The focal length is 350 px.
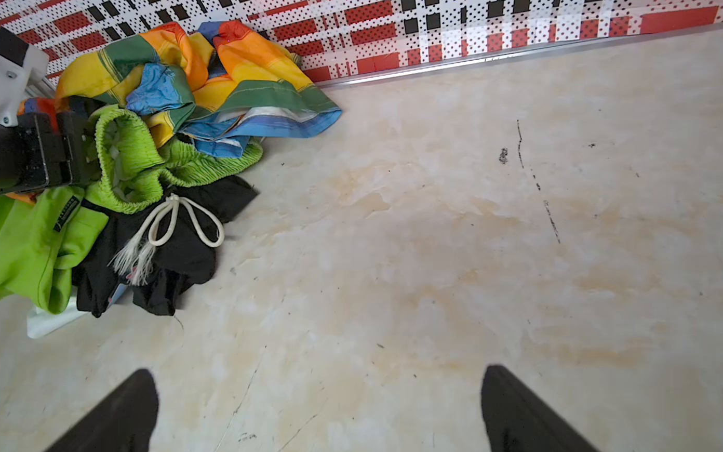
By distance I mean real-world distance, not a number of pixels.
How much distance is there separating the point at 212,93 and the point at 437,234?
311 millimetres

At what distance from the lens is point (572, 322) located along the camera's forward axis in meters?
0.289

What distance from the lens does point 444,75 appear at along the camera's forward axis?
0.464 m

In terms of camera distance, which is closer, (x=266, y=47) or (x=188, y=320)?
(x=188, y=320)

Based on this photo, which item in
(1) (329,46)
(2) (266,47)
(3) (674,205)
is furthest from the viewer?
(1) (329,46)

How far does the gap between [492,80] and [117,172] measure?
1.465 feet

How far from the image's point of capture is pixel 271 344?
12.97 inches

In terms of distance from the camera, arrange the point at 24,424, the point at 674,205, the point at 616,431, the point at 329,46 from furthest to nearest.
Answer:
the point at 329,46 → the point at 24,424 → the point at 674,205 → the point at 616,431

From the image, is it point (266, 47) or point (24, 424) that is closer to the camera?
point (24, 424)

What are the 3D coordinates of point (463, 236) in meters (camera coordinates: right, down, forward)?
(0.094, 0.007, 0.343)

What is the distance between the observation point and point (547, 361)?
280mm

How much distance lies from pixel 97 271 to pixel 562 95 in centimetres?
53.9

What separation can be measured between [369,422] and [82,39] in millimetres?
690

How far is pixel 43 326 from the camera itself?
1.278 ft

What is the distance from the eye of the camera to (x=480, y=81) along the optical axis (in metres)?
0.442

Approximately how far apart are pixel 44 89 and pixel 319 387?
38.9 centimetres

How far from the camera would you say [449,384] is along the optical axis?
285 millimetres

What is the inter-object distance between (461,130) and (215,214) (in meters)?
0.300

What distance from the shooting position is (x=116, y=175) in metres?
0.342

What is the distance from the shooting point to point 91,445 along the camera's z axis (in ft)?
0.246

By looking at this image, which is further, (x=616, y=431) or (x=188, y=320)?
(x=188, y=320)

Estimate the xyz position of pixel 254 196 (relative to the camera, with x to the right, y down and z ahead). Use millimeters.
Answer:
(-135, -36, 429)

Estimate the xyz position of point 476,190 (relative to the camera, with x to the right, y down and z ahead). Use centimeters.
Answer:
(11.3, -3.5, 36.4)
